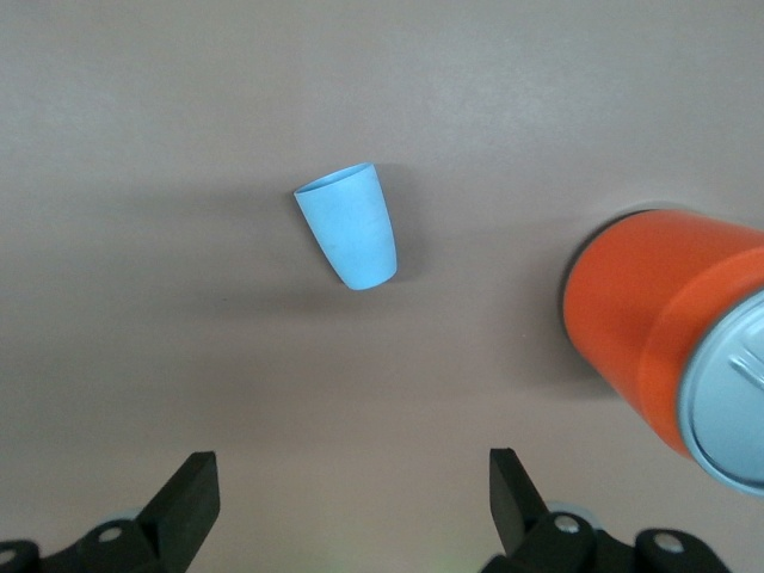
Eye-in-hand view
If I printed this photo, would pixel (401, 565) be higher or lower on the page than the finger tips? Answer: Lower
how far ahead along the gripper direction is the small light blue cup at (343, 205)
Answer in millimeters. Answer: 248 mm
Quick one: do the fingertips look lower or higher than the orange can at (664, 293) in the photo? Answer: Lower
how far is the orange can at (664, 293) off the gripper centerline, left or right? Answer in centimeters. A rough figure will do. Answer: Right 21 cm
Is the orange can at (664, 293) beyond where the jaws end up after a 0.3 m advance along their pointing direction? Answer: No
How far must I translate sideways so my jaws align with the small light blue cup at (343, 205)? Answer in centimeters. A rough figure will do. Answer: Left 2 cm
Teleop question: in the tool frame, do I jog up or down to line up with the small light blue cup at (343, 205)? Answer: Up
